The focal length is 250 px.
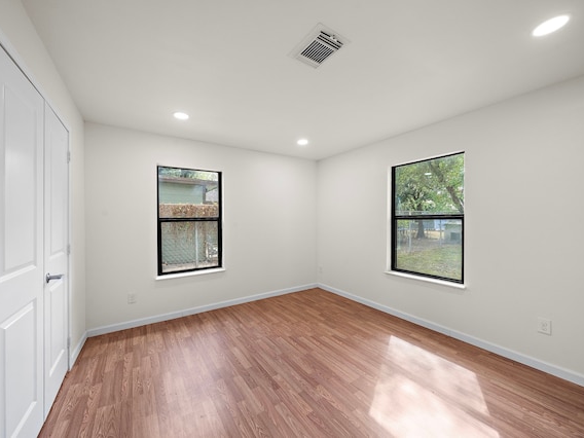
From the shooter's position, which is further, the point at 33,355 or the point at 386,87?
the point at 386,87

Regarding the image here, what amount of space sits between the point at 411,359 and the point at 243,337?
175 cm

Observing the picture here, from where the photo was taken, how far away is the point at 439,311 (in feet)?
9.83

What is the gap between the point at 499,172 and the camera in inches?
100

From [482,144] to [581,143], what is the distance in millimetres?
678

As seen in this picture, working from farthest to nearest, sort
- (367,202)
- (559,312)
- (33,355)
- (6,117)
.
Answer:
(367,202) > (559,312) > (33,355) > (6,117)

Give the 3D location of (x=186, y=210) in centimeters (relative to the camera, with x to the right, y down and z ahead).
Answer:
(-153, -13, 348)

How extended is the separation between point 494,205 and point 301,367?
2492 millimetres

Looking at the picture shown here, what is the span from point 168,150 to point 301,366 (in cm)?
306

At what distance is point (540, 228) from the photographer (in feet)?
7.60

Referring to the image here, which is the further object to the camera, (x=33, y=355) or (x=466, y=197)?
(x=466, y=197)

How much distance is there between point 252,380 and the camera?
2051mm

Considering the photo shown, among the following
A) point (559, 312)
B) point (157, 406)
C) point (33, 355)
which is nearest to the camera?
point (33, 355)

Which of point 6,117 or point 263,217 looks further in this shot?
point 263,217

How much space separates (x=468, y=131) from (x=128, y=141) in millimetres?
3975

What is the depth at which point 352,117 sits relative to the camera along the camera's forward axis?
2865mm

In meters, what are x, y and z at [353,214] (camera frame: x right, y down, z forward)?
(1.00, -0.08, 4.11)

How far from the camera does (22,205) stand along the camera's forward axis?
1.28 meters

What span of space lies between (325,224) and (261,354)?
2705mm

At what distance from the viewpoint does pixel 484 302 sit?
2.64 m

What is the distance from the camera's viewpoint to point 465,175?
2800 millimetres

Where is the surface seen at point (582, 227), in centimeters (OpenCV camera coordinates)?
(237, 7, 211)

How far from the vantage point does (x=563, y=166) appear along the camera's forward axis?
219cm
